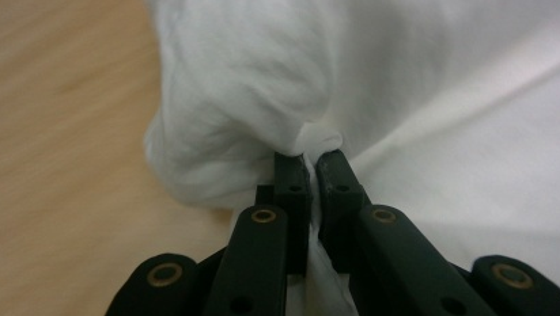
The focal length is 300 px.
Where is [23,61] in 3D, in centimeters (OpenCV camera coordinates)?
(-15.2, -5.7, 17.3)

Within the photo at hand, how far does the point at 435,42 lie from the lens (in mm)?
115

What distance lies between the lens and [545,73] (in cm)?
10.3

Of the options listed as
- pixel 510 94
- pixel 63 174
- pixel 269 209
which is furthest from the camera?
pixel 63 174

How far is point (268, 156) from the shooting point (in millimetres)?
109

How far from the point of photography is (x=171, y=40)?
12.9 centimetres

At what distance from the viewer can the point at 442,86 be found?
11.5 centimetres

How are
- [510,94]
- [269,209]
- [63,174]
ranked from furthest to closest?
[63,174]
[510,94]
[269,209]

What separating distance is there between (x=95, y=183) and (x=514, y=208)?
6.41 inches

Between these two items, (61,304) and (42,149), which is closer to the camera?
(61,304)

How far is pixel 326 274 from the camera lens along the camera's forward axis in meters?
0.083

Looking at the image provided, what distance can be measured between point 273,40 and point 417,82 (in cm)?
5.9

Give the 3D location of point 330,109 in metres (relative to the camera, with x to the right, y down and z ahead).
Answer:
(0.021, -0.020, 0.121)

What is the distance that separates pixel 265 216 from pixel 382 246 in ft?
0.096

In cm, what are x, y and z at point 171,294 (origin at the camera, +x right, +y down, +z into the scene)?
(-2.0, 2.5, 5.3)

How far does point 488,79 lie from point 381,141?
0.046 meters

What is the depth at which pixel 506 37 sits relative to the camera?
0.366 feet

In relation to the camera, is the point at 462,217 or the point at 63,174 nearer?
the point at 462,217

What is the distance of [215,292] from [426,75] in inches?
4.30

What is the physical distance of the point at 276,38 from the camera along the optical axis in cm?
11.5

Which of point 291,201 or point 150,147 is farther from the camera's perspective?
point 150,147

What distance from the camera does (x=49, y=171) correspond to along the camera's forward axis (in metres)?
0.138

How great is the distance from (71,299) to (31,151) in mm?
78
